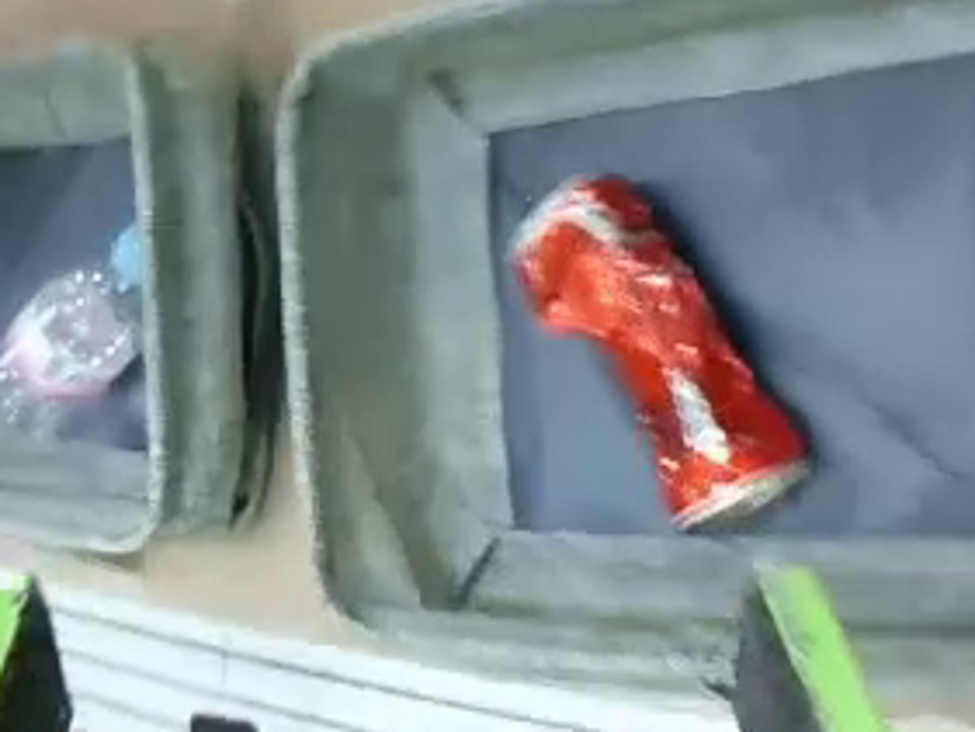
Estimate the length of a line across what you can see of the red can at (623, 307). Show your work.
True size ≈ 13.1 cm
Endpoints: (549, 197), (758, 508)
Size in pixels = √((758 - 549)² + (508 - 197)²) = 375 px
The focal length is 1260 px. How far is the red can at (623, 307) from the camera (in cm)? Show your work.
Distance = focal length · true size / size in pixels = 1260 · 13.1 / 375 = 44.0 cm
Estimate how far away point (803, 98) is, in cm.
42.8
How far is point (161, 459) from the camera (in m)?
0.509
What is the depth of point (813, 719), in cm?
11.0
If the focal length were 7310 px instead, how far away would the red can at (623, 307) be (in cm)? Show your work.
Distance = focal length · true size / size in pixels = 7310 · 13.1 / 375 = 255.4 cm
